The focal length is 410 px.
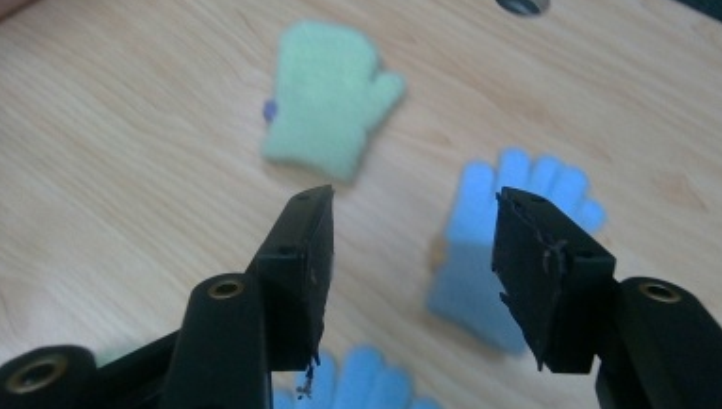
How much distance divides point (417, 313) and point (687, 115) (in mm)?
254

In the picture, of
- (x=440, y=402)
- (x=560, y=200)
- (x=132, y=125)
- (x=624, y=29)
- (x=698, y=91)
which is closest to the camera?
(x=440, y=402)

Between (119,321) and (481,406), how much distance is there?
193mm

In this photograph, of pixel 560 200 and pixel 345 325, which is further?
pixel 560 200

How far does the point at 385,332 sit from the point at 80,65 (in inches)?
10.60

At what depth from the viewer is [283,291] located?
74 mm

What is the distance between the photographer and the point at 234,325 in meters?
0.062

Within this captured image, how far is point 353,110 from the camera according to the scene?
0.256 meters

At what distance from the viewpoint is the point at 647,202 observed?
260mm

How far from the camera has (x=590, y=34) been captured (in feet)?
1.054

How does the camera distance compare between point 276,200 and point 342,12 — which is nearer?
point 276,200

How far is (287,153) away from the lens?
244 millimetres

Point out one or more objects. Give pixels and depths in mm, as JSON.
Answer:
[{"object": "green mitten", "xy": [325, 125], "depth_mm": 247}, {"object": "blue glove", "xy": [466, 249], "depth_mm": 230}]

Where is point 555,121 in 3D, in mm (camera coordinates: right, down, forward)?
(137, -59, 284)

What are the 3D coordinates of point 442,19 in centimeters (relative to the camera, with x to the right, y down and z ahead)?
(6.4, -14.6, 32.0)

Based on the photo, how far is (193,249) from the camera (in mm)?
235

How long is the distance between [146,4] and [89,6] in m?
0.039

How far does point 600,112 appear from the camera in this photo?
29.0 centimetres
